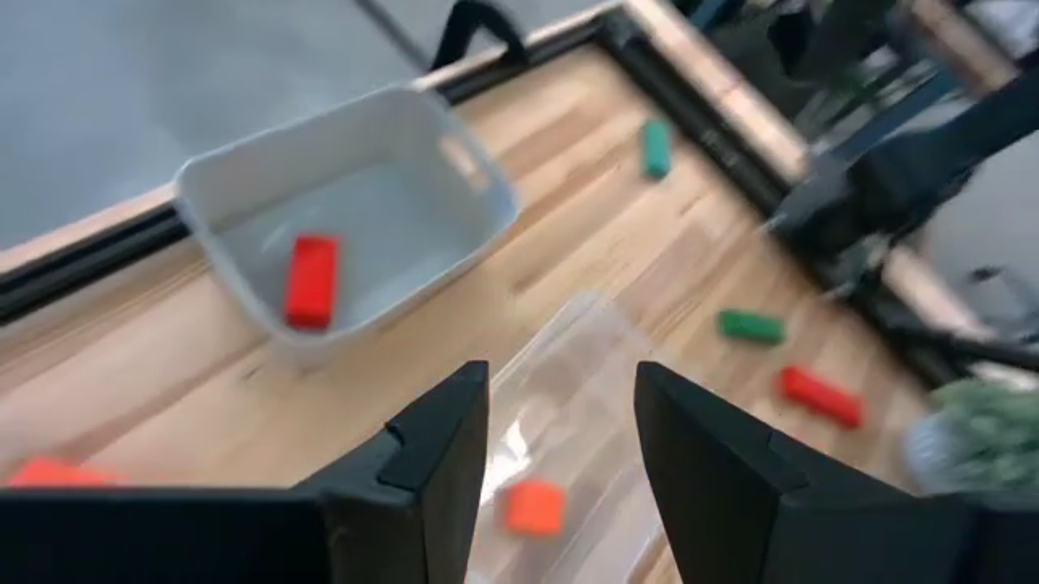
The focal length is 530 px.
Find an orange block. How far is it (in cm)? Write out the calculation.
Pixel: (536, 503)
Opposite edges: (507, 508), (564, 508)
Apparent size = 564 − 507 = 57 px
Physical size ≈ 3.8 cm
Distance = focal length × physical size / apparent size = 530 × 3.8 / 57 = 35.3 cm
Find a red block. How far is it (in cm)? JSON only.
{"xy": [806, 388], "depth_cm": 51.7}
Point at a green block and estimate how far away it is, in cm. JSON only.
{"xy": [741, 325], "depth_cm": 52.0}
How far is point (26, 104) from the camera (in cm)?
116.2
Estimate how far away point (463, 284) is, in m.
0.44
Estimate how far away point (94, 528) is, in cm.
3.4
